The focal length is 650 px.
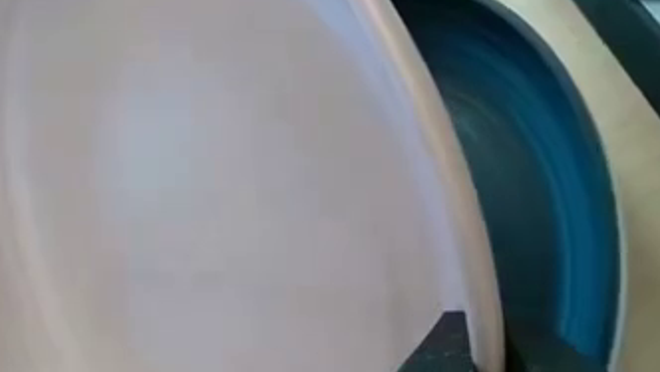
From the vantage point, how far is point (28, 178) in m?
0.191

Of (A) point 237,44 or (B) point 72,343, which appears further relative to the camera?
(B) point 72,343

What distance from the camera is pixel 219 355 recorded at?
0.526 ft

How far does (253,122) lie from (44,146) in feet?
0.252

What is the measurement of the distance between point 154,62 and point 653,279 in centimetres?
14.0

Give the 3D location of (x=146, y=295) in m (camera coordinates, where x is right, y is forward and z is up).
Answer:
(-0.047, 0.175, -0.029)

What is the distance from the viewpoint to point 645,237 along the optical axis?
6.75 inches

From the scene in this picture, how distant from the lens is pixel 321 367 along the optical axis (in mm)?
138

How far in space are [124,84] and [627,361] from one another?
15.0cm

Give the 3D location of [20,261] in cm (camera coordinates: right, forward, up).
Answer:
(-8.6, 19.5, -2.2)

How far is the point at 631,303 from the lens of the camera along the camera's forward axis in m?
0.170

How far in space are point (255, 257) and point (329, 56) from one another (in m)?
0.052

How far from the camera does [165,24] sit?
14.8cm

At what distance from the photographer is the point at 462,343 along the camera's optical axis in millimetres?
87

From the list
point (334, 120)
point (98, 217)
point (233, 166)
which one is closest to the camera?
point (334, 120)

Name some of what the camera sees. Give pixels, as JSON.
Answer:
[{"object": "black plate", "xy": [543, 249]}]

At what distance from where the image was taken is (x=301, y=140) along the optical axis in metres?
0.130

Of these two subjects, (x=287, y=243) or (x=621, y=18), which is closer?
(x=287, y=243)
